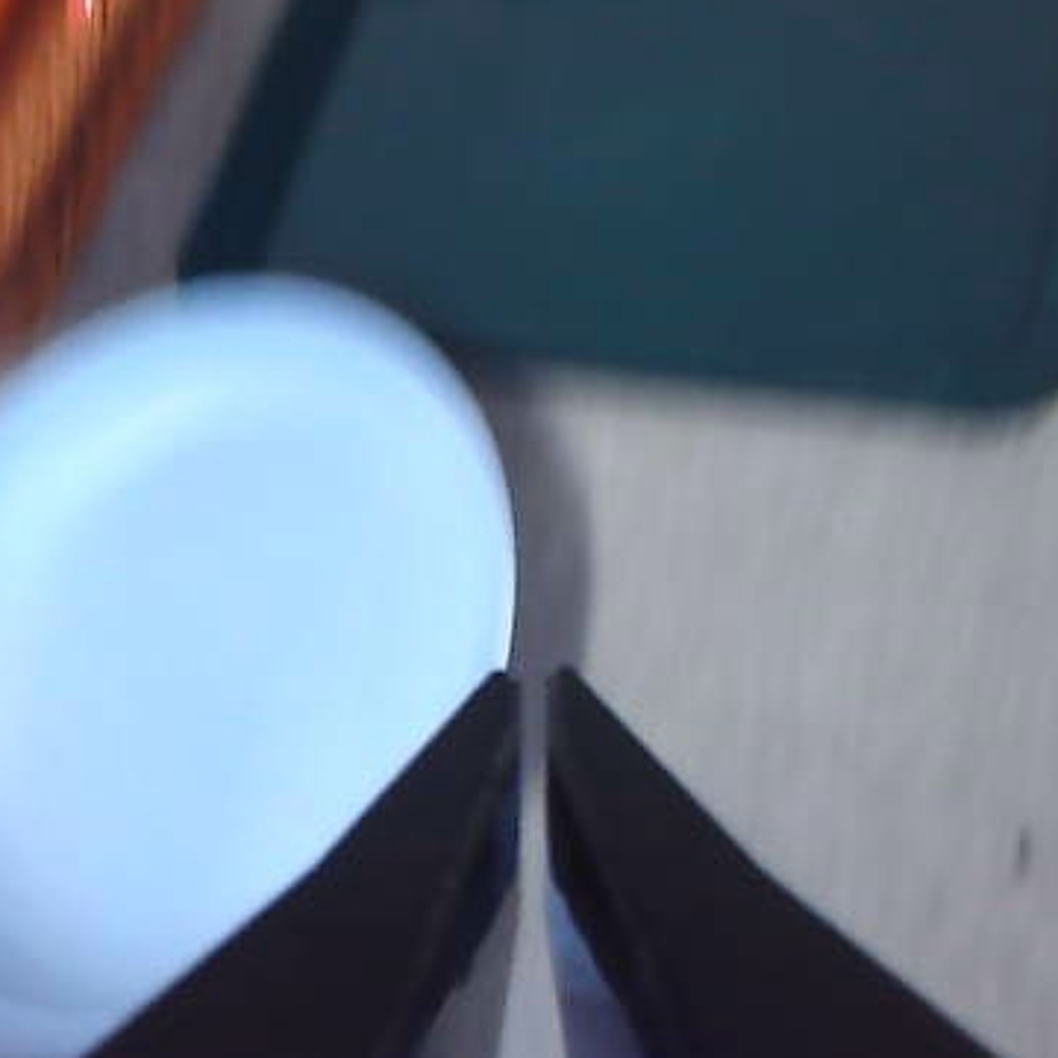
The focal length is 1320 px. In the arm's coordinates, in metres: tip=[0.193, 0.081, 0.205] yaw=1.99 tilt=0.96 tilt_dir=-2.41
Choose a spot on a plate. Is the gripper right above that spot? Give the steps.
Plate: pixel (183, 630)
Where the gripper would land: (883, 953)
Gap right in the image: about -0.176 m
Gap up in the image: about 0.086 m
Image right, in the arm's axes = (cos(yaw), sin(yaw)) = (cos(1.99), sin(1.99)) = (-0.407, 0.913)
Image up, in the arm's axes = (-sin(yaw), cos(yaw)) = (-0.913, -0.407)
Move = gap right * image right + gap up * image up = -0.176 * (-0.407, 0.913) + 0.086 * (-0.913, -0.407) = (-0.007, -0.196) m
Target = tip + move = (0.193, 0.081) + (-0.007, -0.196) = (0.186, -0.115) m
Distance to move = sqrt((-0.007)^2 + (-0.196)^2) = 0.196 m
Lined up (within 0.02 m)? 0.196 >= 0.02, so no
